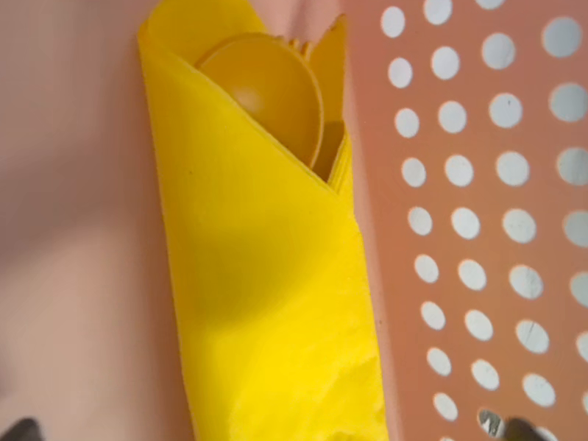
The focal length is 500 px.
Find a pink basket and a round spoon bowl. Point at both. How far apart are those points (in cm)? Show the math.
Pink basket: at (498, 113), depth ≈ 13.3 cm
Round spoon bowl: at (269, 90), depth ≈ 12.4 cm
Gap in the image plane ≈ 6.1 cm
Depth gap = 13.3 - 12.4 = 0.9 cm
Straight-line distance = √(gap in the image plane² + depth gap²) = √(6.1² + 0.9²) = 6.2 cm
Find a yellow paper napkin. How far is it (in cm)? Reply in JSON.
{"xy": [269, 281], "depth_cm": 11.8}
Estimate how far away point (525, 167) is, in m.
0.130
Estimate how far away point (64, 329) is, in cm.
11.5
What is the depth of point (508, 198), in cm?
13.5
